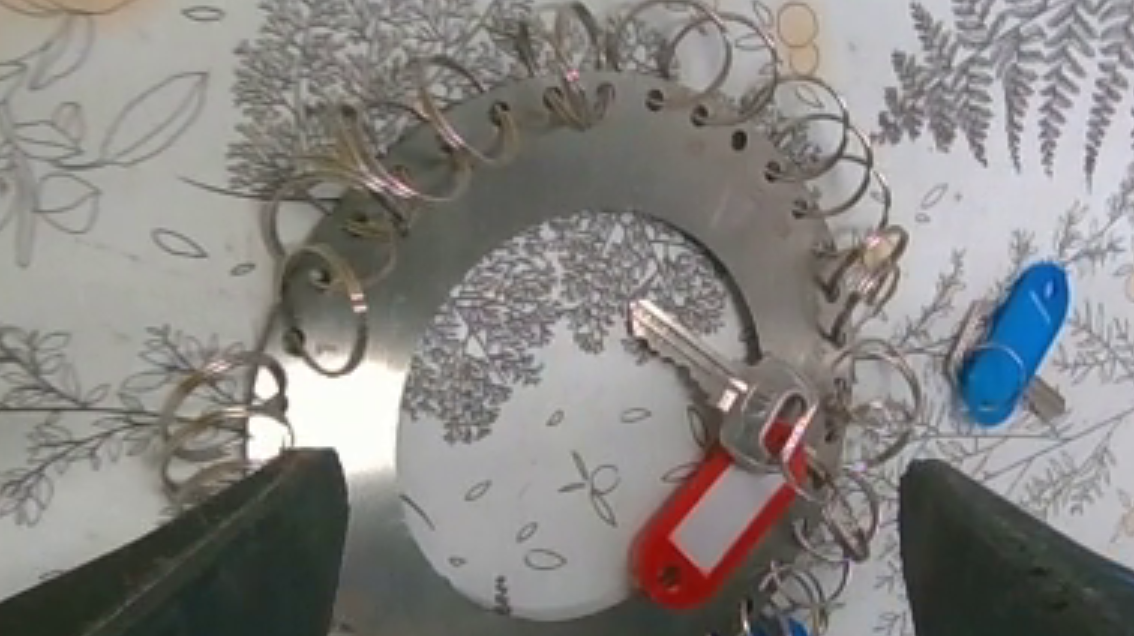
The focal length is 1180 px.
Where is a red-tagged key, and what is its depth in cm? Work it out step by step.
Position in the image: (721, 514)
Endpoints: (649, 595), (757, 471)
Size in pixels = sqrt((757 - 649)**2 + (595 - 471)**2) = 164 px
Physical size ~ 3.7 cm
Distance = focal length * physical size / size in pixels = 1180 * 3.7 / 164 = 26.6 cm
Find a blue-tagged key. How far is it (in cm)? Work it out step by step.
Position in the image: (1000, 370)
Endpoints: (1005, 417), (1016, 279)
Size in pixels = sqrt((1016 - 1005)**2 + (417 - 279)**2) = 138 px
Physical size ~ 3.6 cm
Distance = focal length * physical size / size in pixels = 1180 * 3.6 / 138 = 30.8 cm
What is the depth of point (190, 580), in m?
0.100
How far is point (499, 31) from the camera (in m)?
0.215
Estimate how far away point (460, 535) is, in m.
0.234
